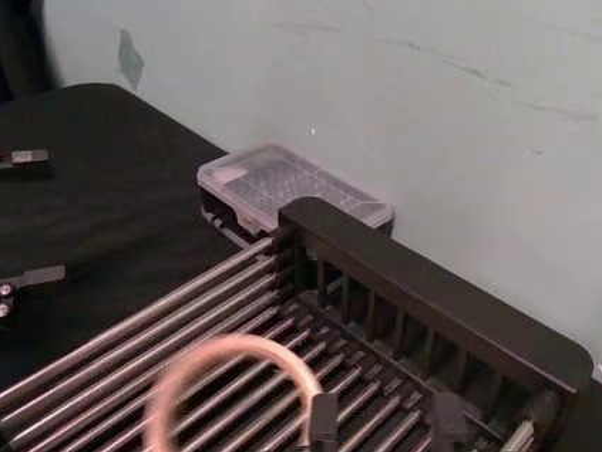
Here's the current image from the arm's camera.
Operator: Distance of the point at column 155, row 195 from the lens?
Options: 1.160 meters | 0.571 meters
Robot: 0.571 meters
Operator: How far is the point at column 242, row 364 from the point at column 466, row 229?
Options: 0.368 meters | 0.185 meters
Robot: 0.185 meters
Operator: Would you say the point at column 241, row 393 lies more than 0.2 meters from where the camera is?
Options: No | Yes
Robot: Yes
Operator: Of the point at column 157, row 216 and the point at column 534, row 176, which has the smaller depth?
Options: the point at column 157, row 216 | the point at column 534, row 176
Robot: the point at column 534, row 176
Operator: the depth at the point at column 466, row 229?
Options: 0.403 meters | 0.668 meters
Robot: 0.403 meters
Operator: How far does the point at column 242, row 364 lie from the point of view of this shot?
Options: 0.251 meters | 0.111 meters | 0.167 meters | 0.379 meters
Robot: 0.379 meters
